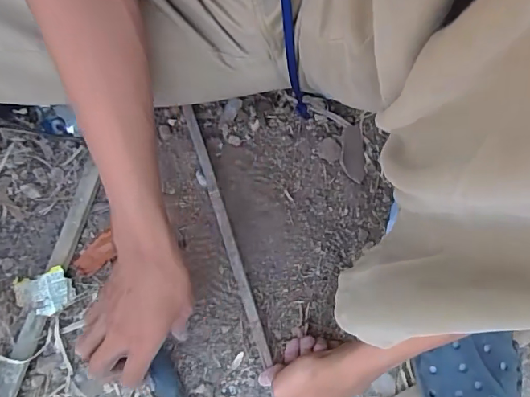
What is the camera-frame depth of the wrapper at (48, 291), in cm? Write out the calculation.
Edge pixels: (17, 304), (72, 282)
Physical span across the view: about 7.2 cm
Span in pixels = sqrt((72 - 17)^2 + (304 - 282)^2) = 59 px
Focal length: about 450 px
Distance = focal length * physical span / span in pixels = 450 * 7.2 / 59 = 54.9 cm
